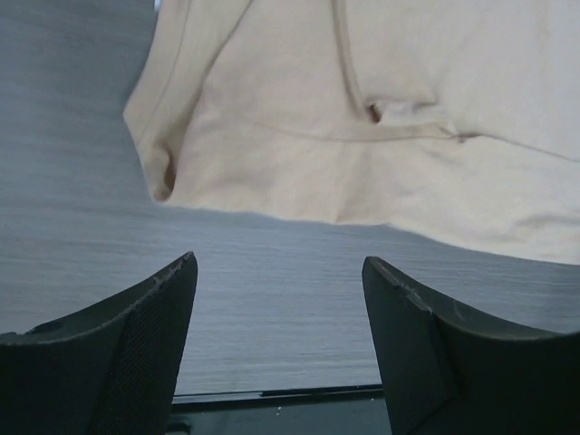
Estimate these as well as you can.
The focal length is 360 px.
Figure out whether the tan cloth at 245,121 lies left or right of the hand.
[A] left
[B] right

A

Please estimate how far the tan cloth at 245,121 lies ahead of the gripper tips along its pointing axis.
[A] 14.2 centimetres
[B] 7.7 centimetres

A

